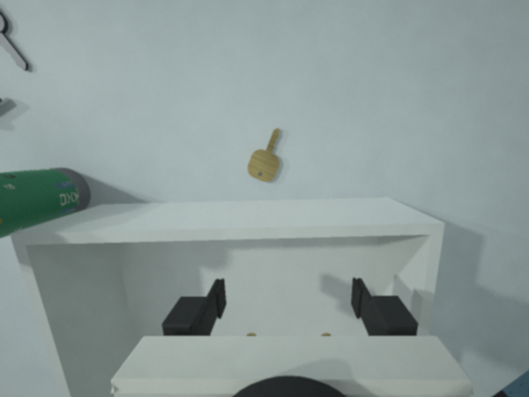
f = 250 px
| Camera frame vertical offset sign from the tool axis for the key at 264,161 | up |
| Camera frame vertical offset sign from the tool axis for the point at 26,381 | down |
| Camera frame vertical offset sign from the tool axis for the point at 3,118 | up |
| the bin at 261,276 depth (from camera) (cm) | 25.8 |
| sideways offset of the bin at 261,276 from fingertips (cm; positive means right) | -2.7 |
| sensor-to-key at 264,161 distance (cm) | 22.8 |
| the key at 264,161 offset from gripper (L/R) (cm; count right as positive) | -2.2 |
